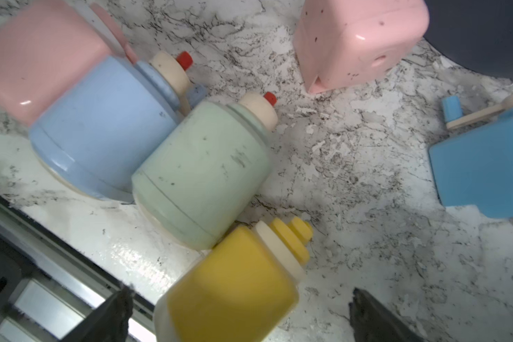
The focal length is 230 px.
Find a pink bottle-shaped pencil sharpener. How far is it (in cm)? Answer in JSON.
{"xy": [362, 26], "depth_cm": 13.5}
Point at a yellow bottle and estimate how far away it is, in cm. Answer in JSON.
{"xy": [225, 305], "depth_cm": 10.1}
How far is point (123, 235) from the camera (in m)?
0.18
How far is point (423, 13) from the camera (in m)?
0.14
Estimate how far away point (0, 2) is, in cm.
21.9
